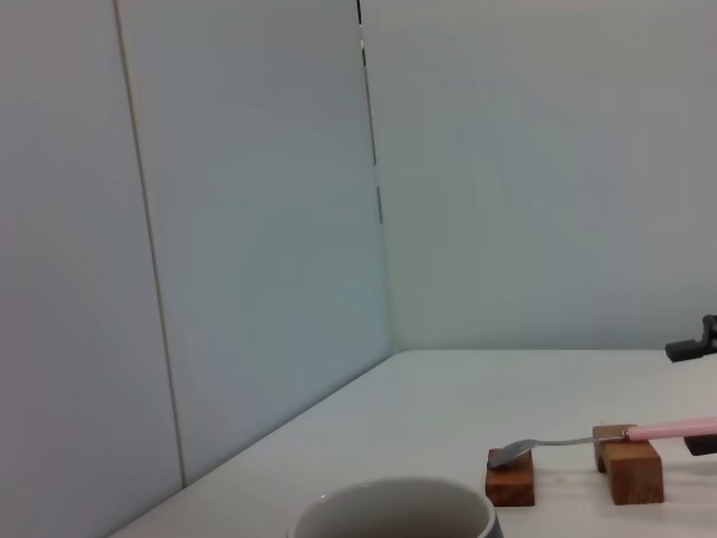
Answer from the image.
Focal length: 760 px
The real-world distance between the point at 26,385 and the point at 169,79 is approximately 10.2 inches.
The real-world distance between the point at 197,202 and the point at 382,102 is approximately 13.8 inches.
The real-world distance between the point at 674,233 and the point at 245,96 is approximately 18.0 inches.
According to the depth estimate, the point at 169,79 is 23.3 inches from the camera.
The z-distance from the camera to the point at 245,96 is 26.8 inches.
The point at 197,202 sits 24.2 inches from the camera.
